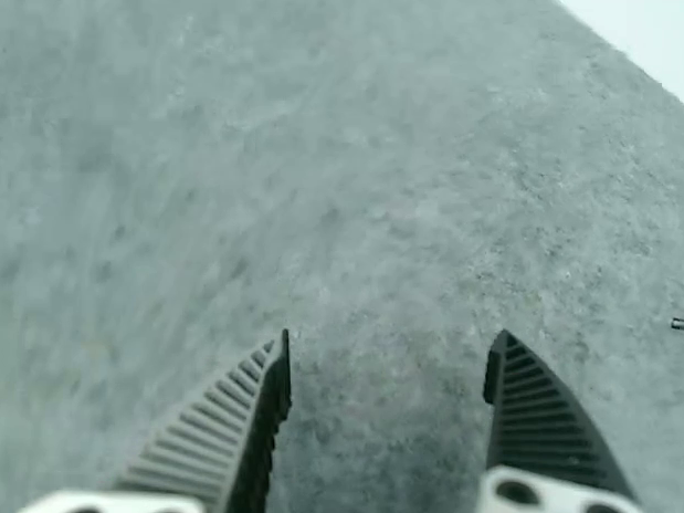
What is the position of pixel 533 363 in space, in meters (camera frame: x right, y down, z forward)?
(0.042, 0.024, 0.110)

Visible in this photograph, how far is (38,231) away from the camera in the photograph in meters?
0.170

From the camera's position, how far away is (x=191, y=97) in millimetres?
216

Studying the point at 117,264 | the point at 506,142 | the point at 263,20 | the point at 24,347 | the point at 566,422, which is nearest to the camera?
the point at 566,422

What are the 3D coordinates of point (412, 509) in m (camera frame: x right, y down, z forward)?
(0.025, 0.088, 0.173)

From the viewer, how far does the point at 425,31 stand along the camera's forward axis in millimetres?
300

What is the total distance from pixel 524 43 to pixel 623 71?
0.310ft

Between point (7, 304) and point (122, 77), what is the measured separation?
0.103m

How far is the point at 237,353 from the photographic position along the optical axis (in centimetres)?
17.5

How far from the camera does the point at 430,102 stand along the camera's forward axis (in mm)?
273

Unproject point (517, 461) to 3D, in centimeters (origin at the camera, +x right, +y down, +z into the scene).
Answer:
(3.0, 3.5, 8.4)

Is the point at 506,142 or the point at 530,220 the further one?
the point at 506,142

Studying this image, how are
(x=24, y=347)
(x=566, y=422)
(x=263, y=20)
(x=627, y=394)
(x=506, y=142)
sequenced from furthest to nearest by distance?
1. (x=506, y=142)
2. (x=263, y=20)
3. (x=627, y=394)
4. (x=24, y=347)
5. (x=566, y=422)

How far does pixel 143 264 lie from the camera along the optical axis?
0.177 meters

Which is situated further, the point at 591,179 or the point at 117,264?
the point at 591,179

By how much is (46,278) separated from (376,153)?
0.149 m

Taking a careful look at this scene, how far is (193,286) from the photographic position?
0.180 m

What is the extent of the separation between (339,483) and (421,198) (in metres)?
0.132

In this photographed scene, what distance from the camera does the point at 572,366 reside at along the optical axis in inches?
8.93

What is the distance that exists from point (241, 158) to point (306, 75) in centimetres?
6.5

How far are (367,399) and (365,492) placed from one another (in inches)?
1.22

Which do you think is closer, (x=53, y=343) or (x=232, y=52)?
(x=53, y=343)

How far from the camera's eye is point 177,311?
0.174 m
